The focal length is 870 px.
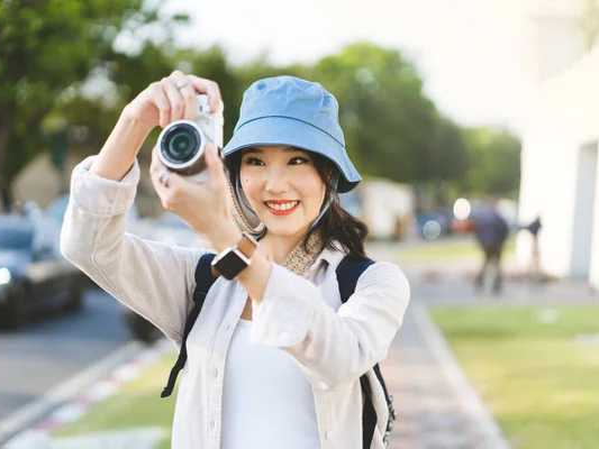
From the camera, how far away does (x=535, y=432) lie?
249 inches

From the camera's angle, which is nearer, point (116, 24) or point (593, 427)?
point (593, 427)

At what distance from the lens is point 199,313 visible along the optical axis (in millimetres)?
2186

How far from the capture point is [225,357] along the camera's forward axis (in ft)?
6.79

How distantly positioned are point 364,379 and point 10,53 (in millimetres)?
3015

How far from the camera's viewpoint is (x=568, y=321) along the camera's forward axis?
40.1 feet

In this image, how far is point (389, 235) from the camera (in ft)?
144

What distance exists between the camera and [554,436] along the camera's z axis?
6.18m

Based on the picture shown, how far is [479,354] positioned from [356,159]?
3973 cm

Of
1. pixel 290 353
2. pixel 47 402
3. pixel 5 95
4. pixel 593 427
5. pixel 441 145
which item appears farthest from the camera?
pixel 441 145

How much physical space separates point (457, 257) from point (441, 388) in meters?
23.2

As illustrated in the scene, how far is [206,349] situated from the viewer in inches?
82.5

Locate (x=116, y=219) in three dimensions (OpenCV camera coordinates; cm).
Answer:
(-41, -1, 196)

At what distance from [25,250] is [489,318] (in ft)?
23.0

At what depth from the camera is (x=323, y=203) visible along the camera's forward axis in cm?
225

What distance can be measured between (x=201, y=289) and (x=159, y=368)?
7.12 m

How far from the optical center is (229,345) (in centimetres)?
210

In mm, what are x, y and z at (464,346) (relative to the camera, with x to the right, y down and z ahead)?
(2030, 1498, 10689)

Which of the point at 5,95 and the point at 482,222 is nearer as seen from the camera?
the point at 5,95

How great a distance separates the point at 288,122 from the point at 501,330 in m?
10.4

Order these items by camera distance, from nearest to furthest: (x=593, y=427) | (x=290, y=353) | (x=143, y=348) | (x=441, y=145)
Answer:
1. (x=290, y=353)
2. (x=593, y=427)
3. (x=143, y=348)
4. (x=441, y=145)

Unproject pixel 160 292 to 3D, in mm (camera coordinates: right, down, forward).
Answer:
(-350, 171, 2195)

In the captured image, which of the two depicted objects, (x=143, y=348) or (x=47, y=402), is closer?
(x=47, y=402)
